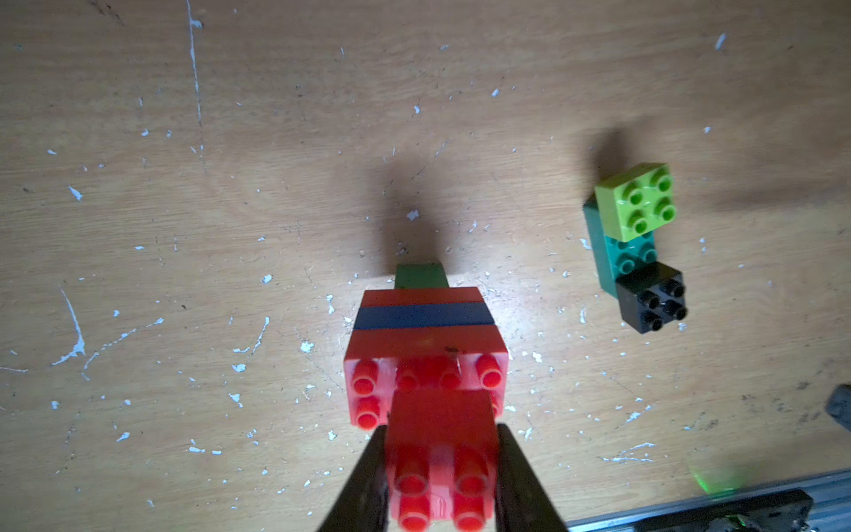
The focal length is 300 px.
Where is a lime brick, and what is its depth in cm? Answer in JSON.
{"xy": [634, 196], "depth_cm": 16.6}
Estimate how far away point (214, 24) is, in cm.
15.0
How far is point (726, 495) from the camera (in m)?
0.332
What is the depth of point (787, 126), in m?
0.200
